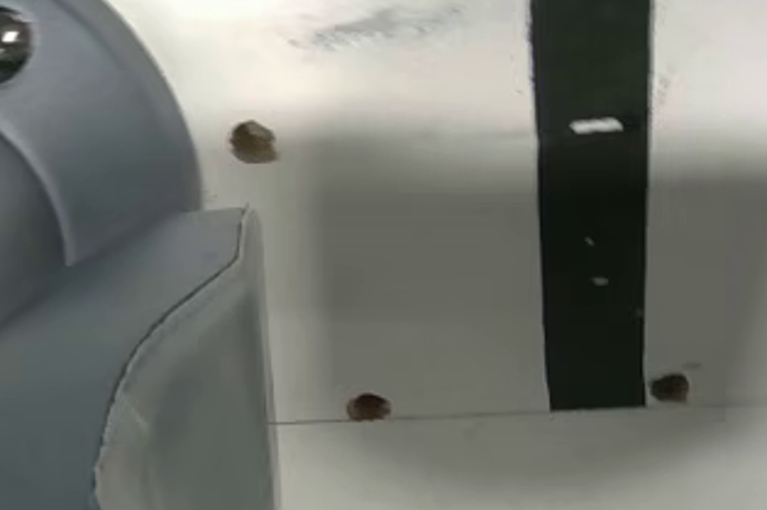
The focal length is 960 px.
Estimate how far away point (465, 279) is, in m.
0.194
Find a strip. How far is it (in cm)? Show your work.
Location: (589, 84)
Opposite edges: (533, 64), (650, 64)
Size in pixels = 650 - 533 = 117 px
Physical size ≈ 2.0 cm
Depth = focal length * physical size / size in pixels = 960 * 2.0 / 117 = 16.4 cm
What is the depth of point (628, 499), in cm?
22.4
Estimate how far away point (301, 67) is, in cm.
17.2
